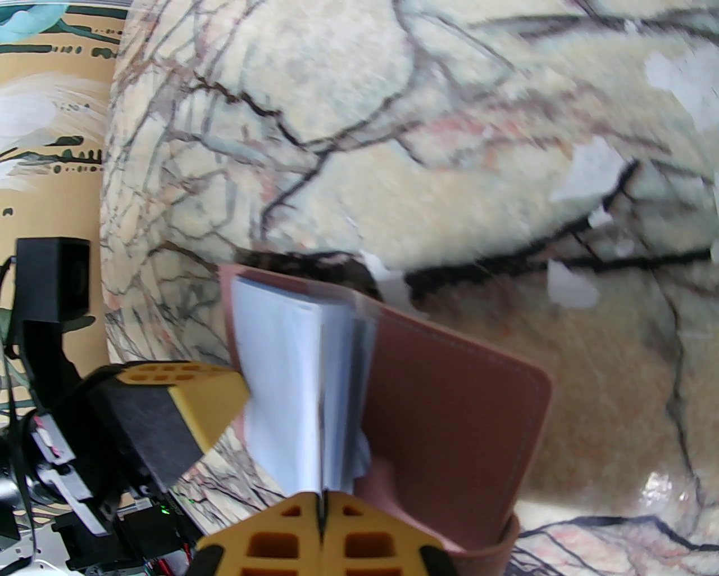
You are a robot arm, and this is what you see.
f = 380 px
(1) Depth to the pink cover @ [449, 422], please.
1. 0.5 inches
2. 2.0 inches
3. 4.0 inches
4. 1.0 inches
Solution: 3
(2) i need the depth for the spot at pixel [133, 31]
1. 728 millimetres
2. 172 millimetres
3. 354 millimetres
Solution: 3
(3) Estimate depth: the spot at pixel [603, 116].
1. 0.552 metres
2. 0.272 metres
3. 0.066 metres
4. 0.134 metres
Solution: 3
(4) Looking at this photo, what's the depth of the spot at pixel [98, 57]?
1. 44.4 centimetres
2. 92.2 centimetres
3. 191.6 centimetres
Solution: 1
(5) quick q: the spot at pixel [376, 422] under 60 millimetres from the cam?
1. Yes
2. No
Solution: 2
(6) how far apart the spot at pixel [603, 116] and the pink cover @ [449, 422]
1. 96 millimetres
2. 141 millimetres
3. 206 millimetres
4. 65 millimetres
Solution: 1
